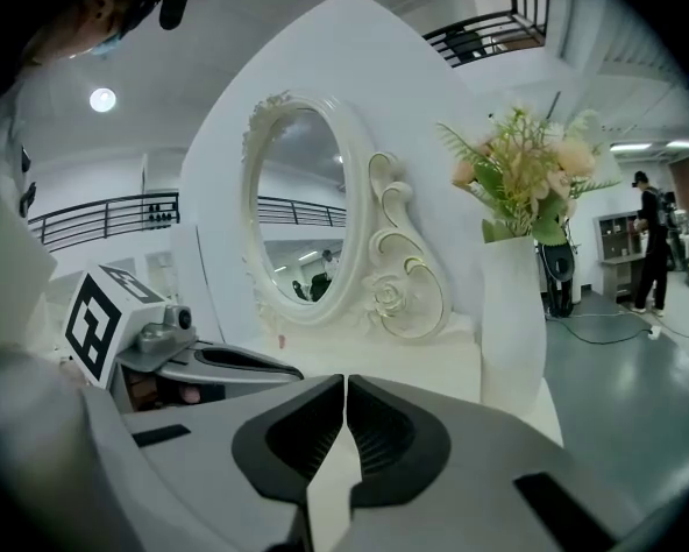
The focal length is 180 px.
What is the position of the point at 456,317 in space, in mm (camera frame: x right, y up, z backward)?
(175, -63, -239)

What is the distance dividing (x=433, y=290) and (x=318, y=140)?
424 mm

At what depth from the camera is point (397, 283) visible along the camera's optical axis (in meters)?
0.269

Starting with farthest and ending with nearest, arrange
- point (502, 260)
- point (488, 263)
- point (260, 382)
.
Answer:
point (488, 263) > point (502, 260) > point (260, 382)

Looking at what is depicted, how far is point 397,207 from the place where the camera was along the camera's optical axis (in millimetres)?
261

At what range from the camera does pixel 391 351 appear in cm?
28.5

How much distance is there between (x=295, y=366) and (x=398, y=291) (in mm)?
249

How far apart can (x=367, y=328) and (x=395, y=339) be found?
61 mm

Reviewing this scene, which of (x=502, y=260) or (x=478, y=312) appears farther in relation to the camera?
(x=478, y=312)

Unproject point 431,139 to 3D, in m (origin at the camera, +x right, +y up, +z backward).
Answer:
(0.139, 0.227, -0.231)

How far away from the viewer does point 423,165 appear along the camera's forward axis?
0.251 metres

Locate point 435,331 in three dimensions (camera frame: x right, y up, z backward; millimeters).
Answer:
(142, -85, -244)

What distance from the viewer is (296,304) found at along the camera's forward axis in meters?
0.476

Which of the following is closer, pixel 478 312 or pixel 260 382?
pixel 260 382

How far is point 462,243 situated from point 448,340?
0.153 m

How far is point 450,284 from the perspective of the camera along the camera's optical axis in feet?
0.843

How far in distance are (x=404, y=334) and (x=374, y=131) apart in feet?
1.231

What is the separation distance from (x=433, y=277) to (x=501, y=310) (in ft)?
0.327

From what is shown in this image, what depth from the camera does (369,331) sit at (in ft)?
1.084

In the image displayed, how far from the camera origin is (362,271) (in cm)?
31.2

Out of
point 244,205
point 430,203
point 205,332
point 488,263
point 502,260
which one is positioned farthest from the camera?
point 205,332

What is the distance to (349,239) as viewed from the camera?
30.6 cm

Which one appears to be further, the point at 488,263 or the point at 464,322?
the point at 464,322
